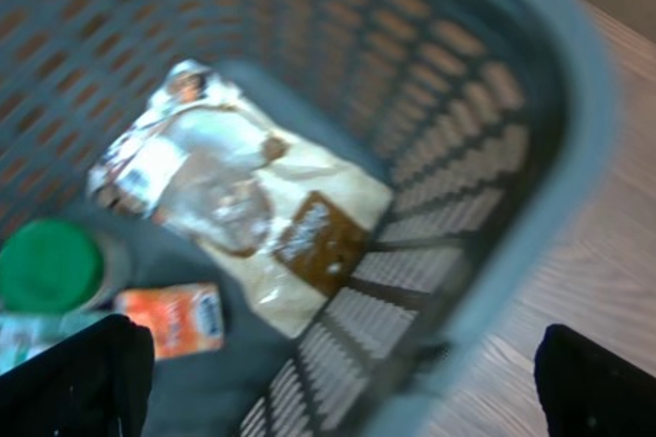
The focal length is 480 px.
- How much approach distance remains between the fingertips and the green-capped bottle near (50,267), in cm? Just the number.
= 19.3
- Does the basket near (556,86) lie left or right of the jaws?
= right
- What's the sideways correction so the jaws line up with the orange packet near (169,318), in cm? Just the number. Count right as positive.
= -12.8
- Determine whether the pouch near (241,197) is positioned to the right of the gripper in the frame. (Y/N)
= N
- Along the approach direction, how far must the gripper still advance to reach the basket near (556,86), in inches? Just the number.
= 5.2
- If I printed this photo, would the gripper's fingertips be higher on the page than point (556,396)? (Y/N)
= Y
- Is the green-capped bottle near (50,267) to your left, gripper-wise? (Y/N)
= Y
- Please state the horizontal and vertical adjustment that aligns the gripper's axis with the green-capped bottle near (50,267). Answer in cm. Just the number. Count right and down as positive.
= [-19.9, 12.7]
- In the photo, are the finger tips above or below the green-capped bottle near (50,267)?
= below
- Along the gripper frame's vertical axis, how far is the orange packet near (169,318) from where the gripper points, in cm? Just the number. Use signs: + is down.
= 18.3
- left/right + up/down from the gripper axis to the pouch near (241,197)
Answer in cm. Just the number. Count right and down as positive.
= [-8.1, 11.9]
